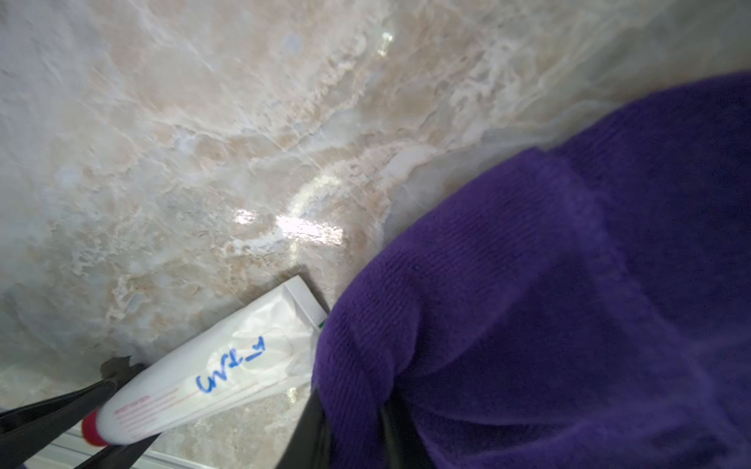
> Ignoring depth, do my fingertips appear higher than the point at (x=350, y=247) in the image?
No
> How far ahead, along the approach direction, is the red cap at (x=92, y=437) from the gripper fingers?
1.4 cm
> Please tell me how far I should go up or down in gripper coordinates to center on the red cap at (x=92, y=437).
Down by 6.1 cm
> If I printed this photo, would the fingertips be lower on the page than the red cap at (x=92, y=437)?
No
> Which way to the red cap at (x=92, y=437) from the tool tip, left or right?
Left
